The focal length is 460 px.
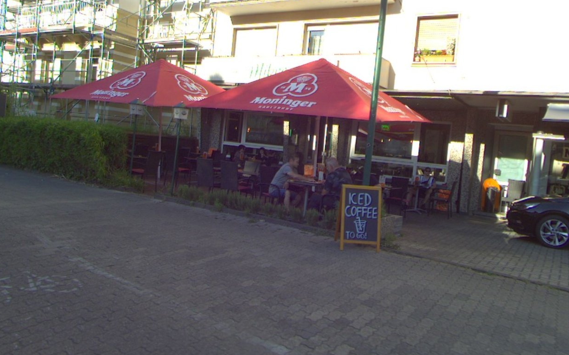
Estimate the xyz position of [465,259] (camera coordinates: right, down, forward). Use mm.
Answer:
(2694, 1167, 6804)

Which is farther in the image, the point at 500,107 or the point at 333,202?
the point at 500,107

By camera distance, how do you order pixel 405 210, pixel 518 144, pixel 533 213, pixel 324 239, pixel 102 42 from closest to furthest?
pixel 324 239, pixel 533 213, pixel 405 210, pixel 518 144, pixel 102 42

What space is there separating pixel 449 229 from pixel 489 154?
4.15 meters

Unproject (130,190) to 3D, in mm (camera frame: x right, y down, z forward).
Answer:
(-3260, 255, 9694)

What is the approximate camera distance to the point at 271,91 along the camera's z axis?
350 inches

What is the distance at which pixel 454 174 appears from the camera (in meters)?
13.0

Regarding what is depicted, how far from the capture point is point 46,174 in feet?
35.7

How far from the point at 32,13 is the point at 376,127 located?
1995 centimetres

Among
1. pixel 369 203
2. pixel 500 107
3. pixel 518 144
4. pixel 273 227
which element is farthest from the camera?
pixel 518 144

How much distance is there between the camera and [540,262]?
281 inches

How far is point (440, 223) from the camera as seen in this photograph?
35.0 feet

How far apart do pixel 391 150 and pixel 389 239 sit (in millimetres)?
16504

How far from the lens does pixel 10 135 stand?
11.4m

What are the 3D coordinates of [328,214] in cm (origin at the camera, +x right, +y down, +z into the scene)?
(71, 56, 727)

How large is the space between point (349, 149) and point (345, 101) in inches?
278

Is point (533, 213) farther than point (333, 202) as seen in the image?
Yes

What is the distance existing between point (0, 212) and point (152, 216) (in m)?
2.15

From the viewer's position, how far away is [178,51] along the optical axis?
18853mm

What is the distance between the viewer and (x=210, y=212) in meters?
8.01

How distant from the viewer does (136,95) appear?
34.5ft

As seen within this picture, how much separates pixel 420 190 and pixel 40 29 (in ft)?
51.5

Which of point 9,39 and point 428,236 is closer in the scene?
point 428,236
